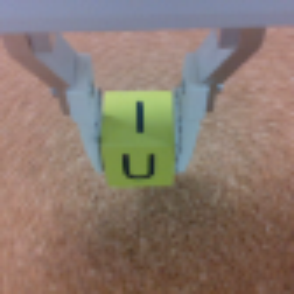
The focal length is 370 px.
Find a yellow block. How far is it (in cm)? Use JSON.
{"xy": [138, 134], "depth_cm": 17.0}
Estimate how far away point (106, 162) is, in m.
0.179
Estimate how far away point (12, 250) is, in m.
0.213
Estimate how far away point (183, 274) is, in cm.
19.9
